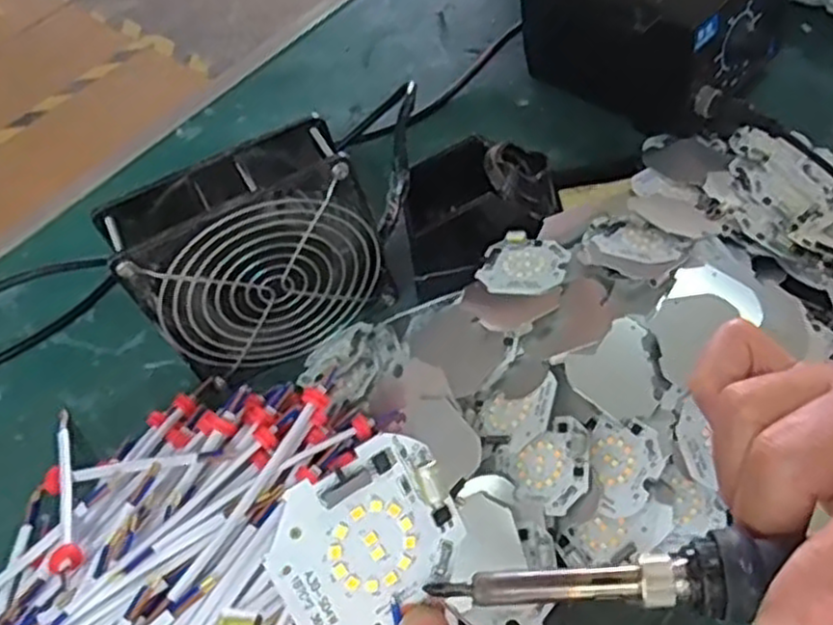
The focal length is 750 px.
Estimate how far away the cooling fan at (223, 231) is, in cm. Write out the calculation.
Opposite edges: (137, 306), (370, 206)
Actual span ≈ 13.5 cm
Span in pixels = sqrt((370 - 137)^2 + (306 - 206)^2) = 254 px
Depth = focal length * actual span / span in pixels = 750 * 13.5 / 254 = 39.9 cm
